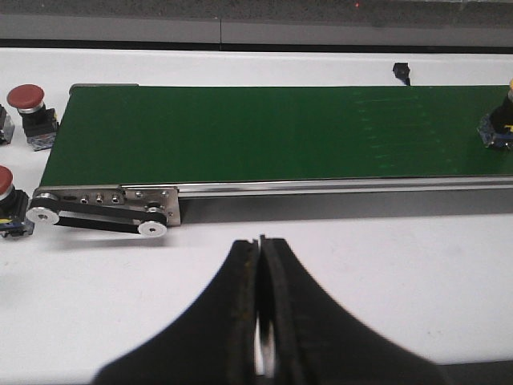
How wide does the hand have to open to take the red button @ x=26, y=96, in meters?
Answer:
Just about 0.037m.
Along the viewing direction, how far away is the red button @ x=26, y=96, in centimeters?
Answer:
I'd estimate 44.1cm.
